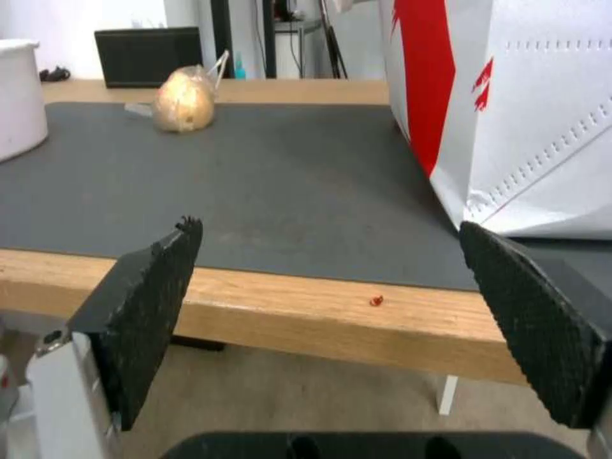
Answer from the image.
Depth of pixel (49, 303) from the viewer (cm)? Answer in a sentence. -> Along the camera's viewing axis, pixel (49, 303) is 23 centimetres out.
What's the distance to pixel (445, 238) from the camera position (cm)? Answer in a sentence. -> The depth of pixel (445, 238) is 24 centimetres.
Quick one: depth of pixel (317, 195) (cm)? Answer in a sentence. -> Pixel (317, 195) has a depth from the camera of 30 centimetres.
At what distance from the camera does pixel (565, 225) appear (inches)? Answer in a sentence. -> Pixel (565, 225) sits 8 inches from the camera.
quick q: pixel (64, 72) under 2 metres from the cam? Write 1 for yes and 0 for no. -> 1
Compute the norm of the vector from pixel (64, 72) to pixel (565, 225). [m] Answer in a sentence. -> From pixel (64, 72) to pixel (565, 225) it is 1.11 metres.
